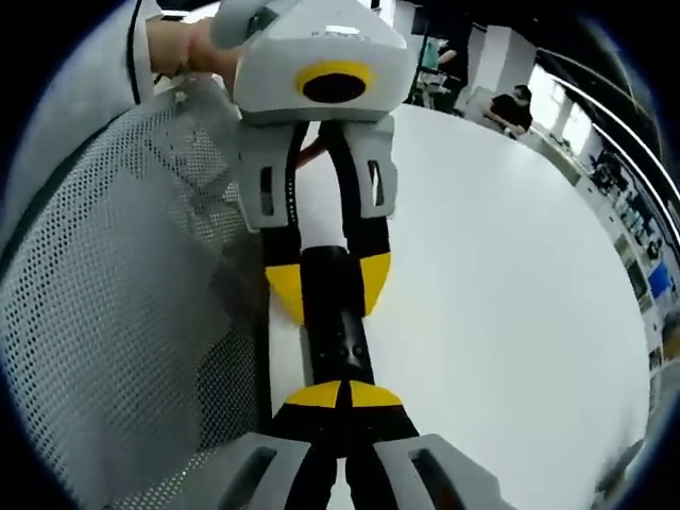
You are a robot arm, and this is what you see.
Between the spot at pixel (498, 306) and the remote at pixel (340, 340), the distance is 6 inches.
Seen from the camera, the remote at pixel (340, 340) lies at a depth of 6 inches.
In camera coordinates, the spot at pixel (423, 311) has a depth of 7 inches.
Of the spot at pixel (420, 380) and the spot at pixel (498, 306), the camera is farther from the spot at pixel (498, 306).
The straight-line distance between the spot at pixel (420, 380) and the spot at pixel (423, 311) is 2 inches.
